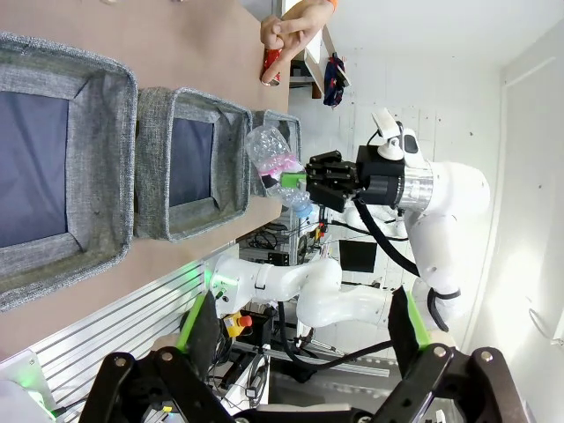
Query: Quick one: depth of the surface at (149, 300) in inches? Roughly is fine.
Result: 28
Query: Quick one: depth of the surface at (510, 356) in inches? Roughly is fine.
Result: 92
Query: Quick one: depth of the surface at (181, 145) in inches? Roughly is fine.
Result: 21
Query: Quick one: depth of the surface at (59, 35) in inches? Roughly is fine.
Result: 10
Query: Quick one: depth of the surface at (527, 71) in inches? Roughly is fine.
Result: 97
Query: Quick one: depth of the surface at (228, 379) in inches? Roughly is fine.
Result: 40
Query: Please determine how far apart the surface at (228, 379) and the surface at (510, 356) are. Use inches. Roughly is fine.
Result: 112
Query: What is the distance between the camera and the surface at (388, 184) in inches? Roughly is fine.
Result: 18
